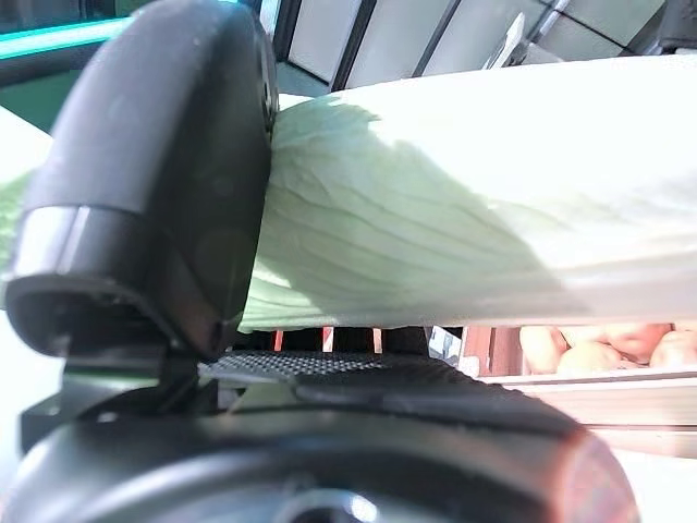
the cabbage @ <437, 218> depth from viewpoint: 8.0 cm
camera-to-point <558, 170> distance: 7.5 cm
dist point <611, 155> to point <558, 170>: 1.1 cm
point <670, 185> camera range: 7.0 cm
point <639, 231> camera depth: 7.2 cm
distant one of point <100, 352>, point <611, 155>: point <611, 155>
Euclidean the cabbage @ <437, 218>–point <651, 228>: 4.5 cm
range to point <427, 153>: 8.2 cm
